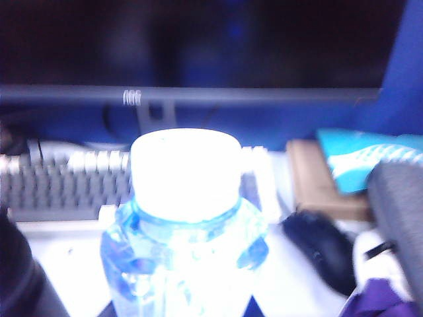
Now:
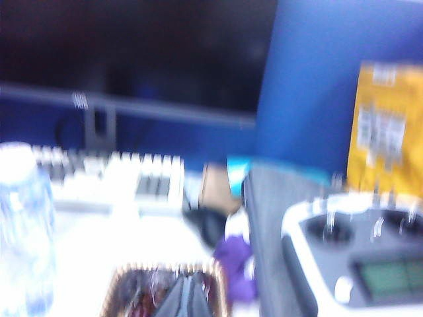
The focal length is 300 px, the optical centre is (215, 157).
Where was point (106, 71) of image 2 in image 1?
[161, 56]
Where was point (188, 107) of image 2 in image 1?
[279, 90]
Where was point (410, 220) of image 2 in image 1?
out of view
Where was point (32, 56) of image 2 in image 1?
[60, 49]
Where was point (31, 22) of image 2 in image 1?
[47, 0]
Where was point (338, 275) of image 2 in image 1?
out of view
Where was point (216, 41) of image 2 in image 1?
out of view
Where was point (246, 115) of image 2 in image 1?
[365, 91]
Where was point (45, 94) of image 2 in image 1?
[89, 96]
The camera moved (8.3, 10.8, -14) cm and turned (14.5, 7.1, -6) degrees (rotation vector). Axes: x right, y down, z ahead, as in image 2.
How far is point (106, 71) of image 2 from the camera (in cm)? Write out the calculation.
Match in image 1: (161, 56)
Lens distortion: small
Corrected for the turn = (161, 56) rotated by (-14.5, -7.1, 6) degrees = (132, 127)
Shift in y = 127 - 71 = 56 px
Pixels from centre = 127 - 157 = -30 px
Depth = (focal length · move down - pixels from centre · move ahead) / shift = (300 · 10.8 - (-30) · (-14)) / 56 = (3240 - 420) / 56 = 2820 / 56 = 50.4 cm
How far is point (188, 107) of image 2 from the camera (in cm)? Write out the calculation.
Match in image 1: (279, 90)
Lens distortion: small
Corrected for the turn = (279, 90) rotated by (-14.5, -7.1, 6) degrees = (242, 172)
Shift in y = 172 - 107 = 65 px
Pixels from centre = 172 - 157 = 15 px
Depth = (focal length · move down - pixels from centre · move ahead) / shift = (300 · 10.8 - 15 · (-14)) / 65 = (3240 - (-210)) / 65 = 3450 / 65 = 53.1 cm
